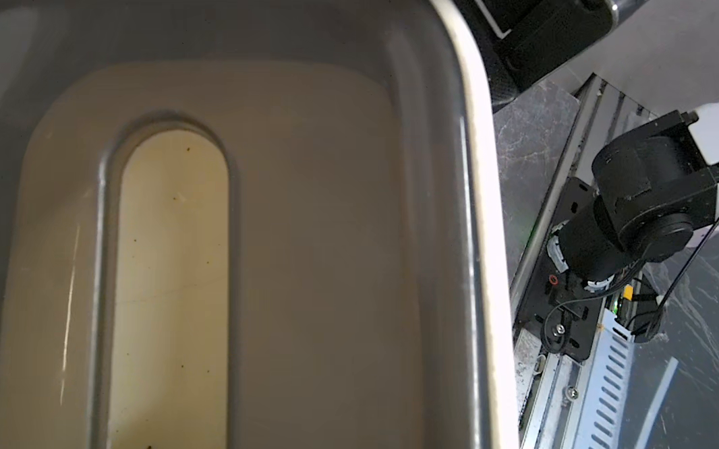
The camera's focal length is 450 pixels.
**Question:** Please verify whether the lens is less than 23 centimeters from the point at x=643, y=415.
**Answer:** no

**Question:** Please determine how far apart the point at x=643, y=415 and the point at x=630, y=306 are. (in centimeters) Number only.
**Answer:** 10.2

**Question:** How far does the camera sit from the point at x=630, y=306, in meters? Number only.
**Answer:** 0.436

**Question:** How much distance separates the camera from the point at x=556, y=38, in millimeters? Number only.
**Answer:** 147

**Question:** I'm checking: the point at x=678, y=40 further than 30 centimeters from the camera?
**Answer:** yes

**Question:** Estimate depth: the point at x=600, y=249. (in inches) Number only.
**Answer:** 14.8

